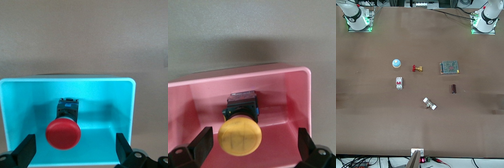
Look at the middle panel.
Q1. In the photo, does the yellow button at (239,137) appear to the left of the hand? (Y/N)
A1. Y

